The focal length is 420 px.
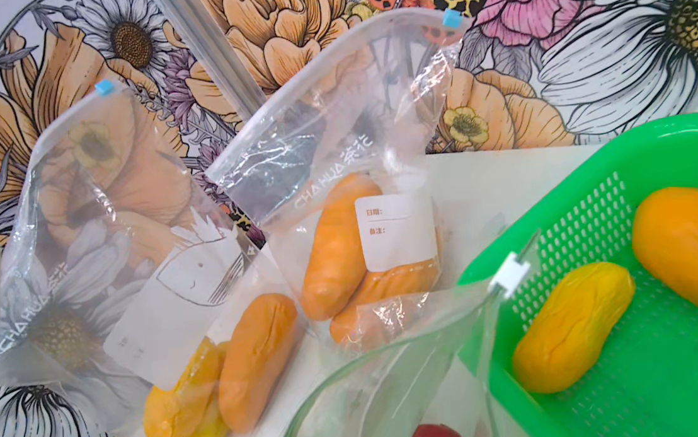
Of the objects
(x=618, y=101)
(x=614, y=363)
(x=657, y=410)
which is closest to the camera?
(x=657, y=410)

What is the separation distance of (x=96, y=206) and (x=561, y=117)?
18.99 inches

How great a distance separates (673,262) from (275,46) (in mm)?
547

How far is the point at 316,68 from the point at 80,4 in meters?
0.419

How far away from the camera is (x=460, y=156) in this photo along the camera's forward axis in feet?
1.898

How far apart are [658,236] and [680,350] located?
82 millimetres

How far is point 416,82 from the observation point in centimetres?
38.1

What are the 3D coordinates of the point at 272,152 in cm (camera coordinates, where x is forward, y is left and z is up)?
(33.3, 5.7, 4.4)

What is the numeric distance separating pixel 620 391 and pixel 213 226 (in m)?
0.394

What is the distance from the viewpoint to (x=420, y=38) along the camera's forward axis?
36.9 centimetres

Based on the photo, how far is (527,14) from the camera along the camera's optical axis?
42.8 centimetres

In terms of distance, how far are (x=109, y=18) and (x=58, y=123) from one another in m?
0.279

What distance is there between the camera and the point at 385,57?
1.193 feet

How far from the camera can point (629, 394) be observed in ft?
0.956

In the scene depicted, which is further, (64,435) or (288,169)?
(64,435)

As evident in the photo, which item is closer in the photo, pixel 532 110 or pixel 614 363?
pixel 614 363

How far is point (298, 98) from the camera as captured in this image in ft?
1.101

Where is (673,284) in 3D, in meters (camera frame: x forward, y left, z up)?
(0.297, -0.244, -0.046)

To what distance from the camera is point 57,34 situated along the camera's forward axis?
56.8 cm

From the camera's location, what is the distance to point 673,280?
0.295 meters

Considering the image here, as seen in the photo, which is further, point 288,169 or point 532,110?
point 532,110

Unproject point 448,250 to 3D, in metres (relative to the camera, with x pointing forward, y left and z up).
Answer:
(0.481, -0.116, -0.037)

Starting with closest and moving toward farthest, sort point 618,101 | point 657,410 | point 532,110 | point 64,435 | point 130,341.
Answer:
1. point 657,410
2. point 130,341
3. point 618,101
4. point 532,110
5. point 64,435
